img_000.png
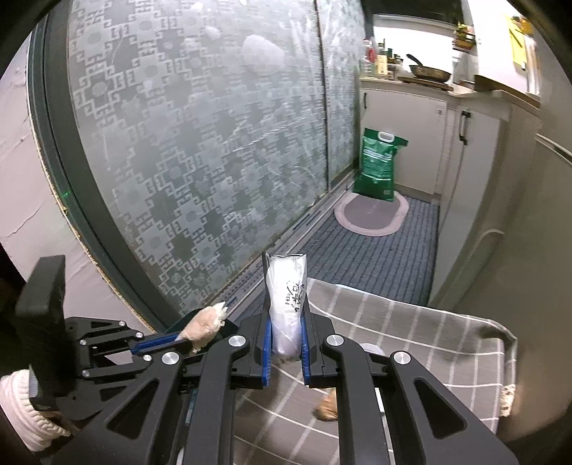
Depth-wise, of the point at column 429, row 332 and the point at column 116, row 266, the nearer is the point at column 429, row 332.
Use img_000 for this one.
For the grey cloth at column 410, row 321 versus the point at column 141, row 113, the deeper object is the point at column 141, row 113.
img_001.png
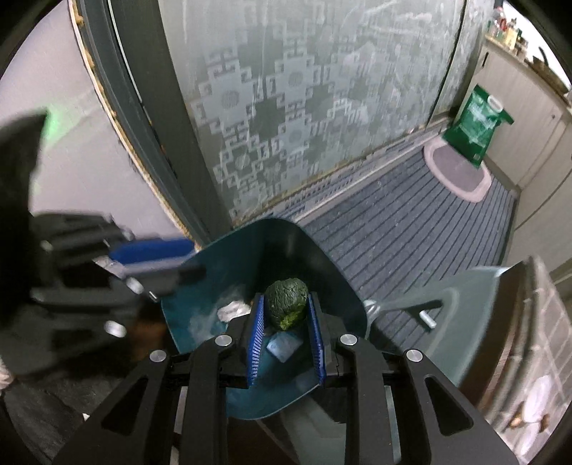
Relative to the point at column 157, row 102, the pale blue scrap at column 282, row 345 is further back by 28.1cm.
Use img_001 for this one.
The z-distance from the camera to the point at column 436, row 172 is 75.2cm.
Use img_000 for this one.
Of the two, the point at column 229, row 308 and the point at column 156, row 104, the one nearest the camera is the point at column 156, row 104.
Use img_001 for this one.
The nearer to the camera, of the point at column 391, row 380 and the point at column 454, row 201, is the point at column 391, row 380.
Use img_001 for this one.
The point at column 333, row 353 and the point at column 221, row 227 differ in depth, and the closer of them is the point at column 333, row 353.
